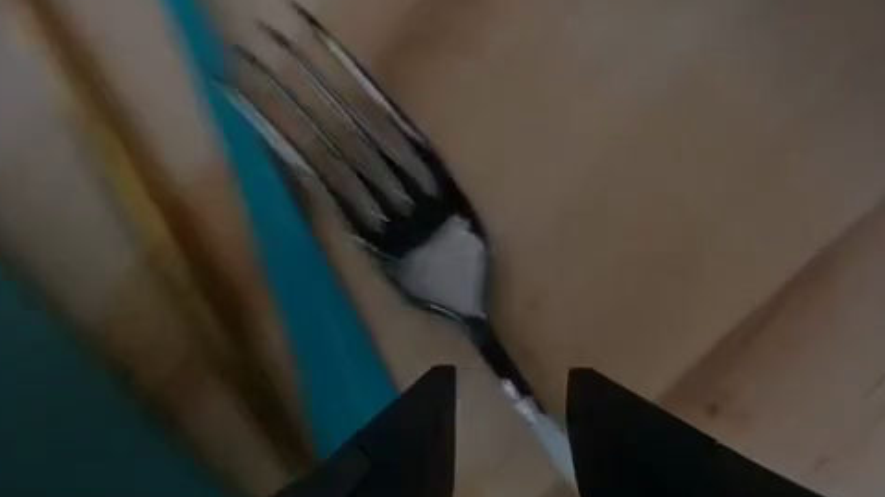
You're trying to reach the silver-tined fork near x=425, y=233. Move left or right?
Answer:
left
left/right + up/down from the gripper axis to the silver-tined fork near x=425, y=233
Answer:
Go 1.7 centimeters left and 2.9 centimeters up.
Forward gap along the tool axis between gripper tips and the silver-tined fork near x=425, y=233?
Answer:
Still 0.9 centimeters.
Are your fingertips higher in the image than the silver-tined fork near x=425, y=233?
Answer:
No.
